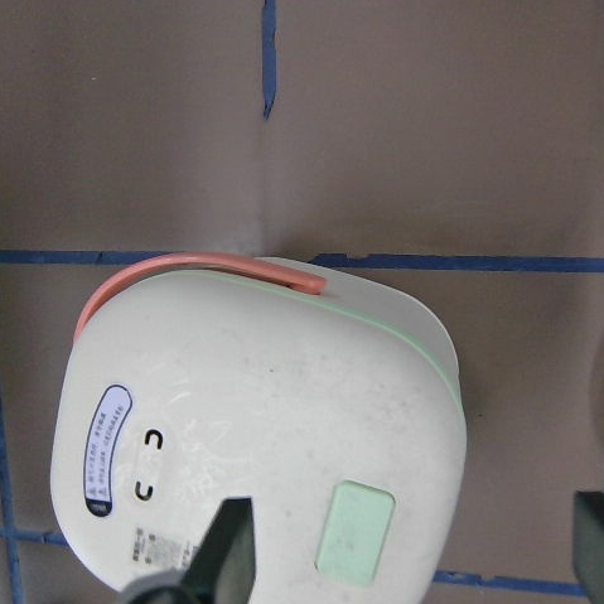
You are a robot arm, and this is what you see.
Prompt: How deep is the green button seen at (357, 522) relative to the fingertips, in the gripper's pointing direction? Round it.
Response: 3 in

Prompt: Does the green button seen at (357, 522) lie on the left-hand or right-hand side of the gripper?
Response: left

